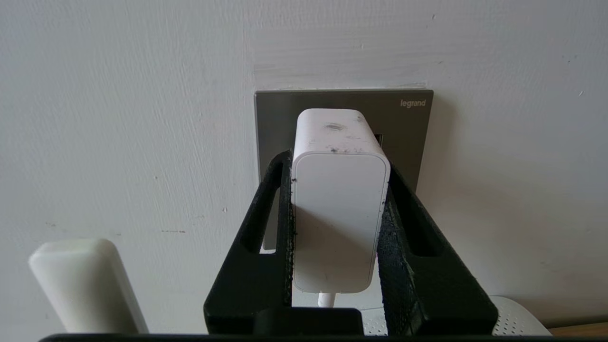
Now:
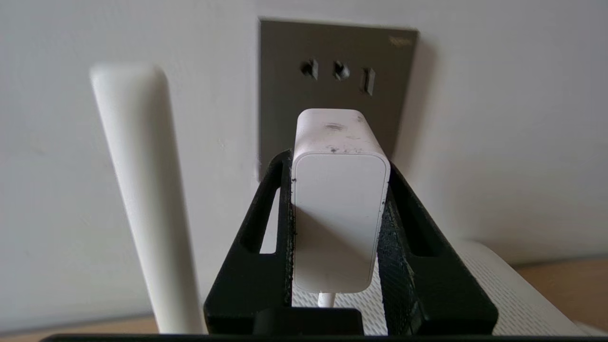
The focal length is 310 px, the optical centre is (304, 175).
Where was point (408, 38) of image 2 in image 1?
[421, 100]
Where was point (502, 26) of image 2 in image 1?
[532, 78]
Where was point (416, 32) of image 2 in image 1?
[430, 92]
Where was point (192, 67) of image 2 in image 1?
[190, 139]
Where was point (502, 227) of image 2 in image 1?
[536, 282]
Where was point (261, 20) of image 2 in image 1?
[257, 93]
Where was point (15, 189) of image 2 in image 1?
[24, 258]
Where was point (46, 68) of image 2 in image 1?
[48, 148]
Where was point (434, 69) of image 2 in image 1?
[454, 127]
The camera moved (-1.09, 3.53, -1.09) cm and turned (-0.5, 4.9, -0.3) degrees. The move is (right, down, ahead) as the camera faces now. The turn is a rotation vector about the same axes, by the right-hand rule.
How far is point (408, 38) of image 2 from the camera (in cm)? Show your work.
In image 1: (421, 100)
Lens distortion: small
With the camera's turn undone = (421, 100) rotated by (0.5, -4.9, 0.3) degrees = (392, 100)
Disparity in y = 100 − 38 = 62 px
Pixels from centre = 100 − 175 = -75 px
Depth = (focal length × move down − pixels from centre × move ahead) ÷ disparity = (310 × 3.53 − (-75) × (-1.09)) ÷ 62 = (1094.3 − 81.75) ÷ 62 = 1012.55 ÷ 62 = 16.3 cm
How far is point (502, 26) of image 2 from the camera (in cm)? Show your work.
In image 1: (532, 78)
Lens distortion: small
With the camera's turn undone = (532, 78) rotated by (0.5, -4.9, 0.3) degrees = (494, 82)
Disparity in y = 82 − 26 = 56 px
Pixels from centre = 82 − 175 = -93 px
Depth = (focal length × move down − pixels from centre × move ahead) ÷ disparity = (310 × 3.53 − (-93) × (-1.09)) ÷ 56 = (1094.3 − 101.37) ÷ 56 = 992.93 ÷ 56 = 17.7 cm
